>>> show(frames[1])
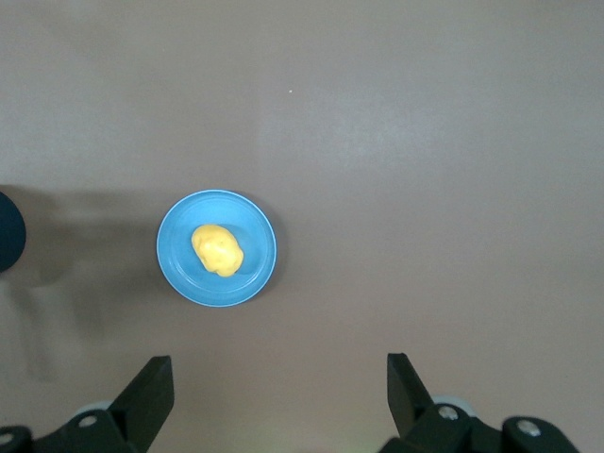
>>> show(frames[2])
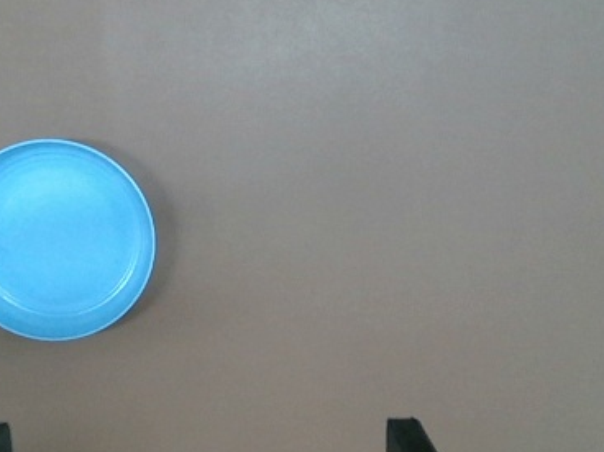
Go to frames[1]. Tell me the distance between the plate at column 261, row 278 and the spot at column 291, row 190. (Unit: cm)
16
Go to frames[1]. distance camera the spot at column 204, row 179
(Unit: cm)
61
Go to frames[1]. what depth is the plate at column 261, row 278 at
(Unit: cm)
62
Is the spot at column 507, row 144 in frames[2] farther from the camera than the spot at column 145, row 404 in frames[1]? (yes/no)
yes
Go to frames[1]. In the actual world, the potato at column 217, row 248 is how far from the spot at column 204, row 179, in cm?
12
